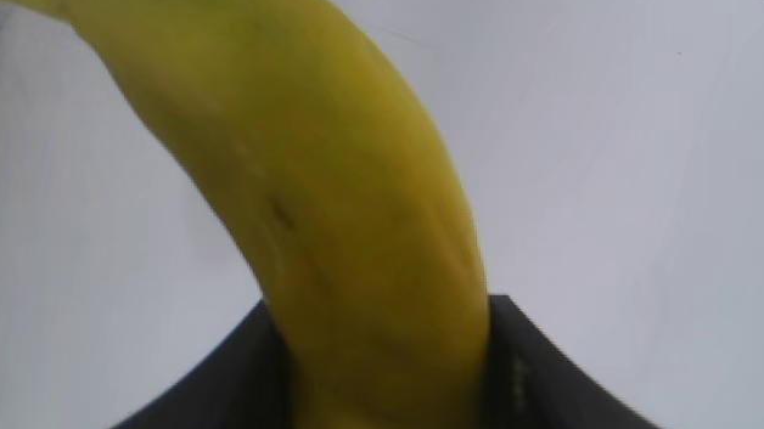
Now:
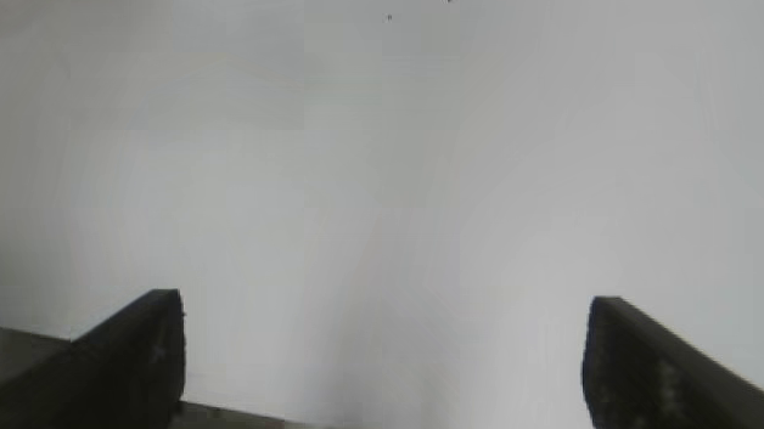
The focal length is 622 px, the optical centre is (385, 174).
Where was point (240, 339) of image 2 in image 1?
out of view
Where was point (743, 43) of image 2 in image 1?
out of view
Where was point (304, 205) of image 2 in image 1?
out of view
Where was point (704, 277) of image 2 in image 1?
out of view
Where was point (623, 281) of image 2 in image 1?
out of view
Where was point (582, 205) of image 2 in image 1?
out of view
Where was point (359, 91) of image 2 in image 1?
out of view
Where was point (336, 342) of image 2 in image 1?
out of view
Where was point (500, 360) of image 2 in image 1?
out of view
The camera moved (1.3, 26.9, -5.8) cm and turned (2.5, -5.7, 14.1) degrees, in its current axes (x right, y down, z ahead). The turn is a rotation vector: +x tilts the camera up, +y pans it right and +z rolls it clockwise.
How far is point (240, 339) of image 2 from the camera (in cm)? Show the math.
Same point in image 1: out of view, so can't triangulate
Depth ≈ 36.3 cm
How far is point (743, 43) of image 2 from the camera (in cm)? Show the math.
Same point in image 1: out of view, so can't triangulate
Depth ≈ 36.8 cm
